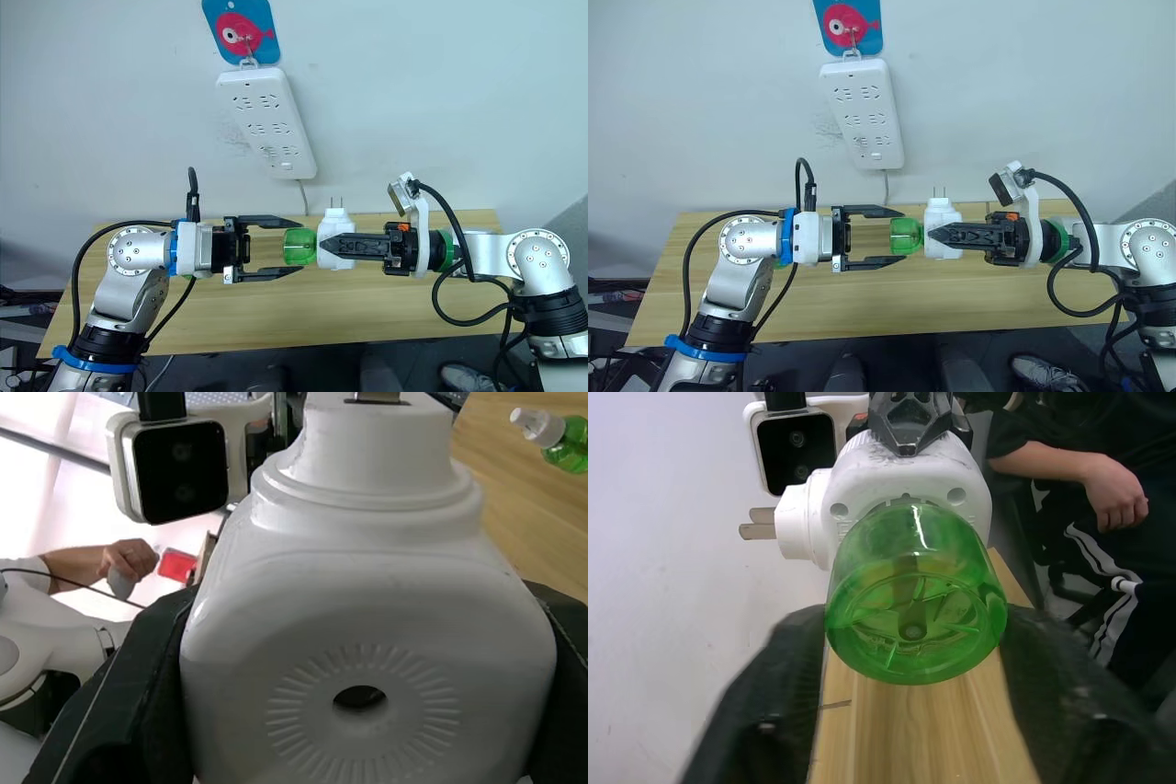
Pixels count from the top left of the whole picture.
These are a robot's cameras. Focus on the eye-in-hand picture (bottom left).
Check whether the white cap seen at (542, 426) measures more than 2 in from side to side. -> No.
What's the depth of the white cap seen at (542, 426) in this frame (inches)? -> About 15.8 in.
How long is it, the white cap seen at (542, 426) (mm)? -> About 47 mm.
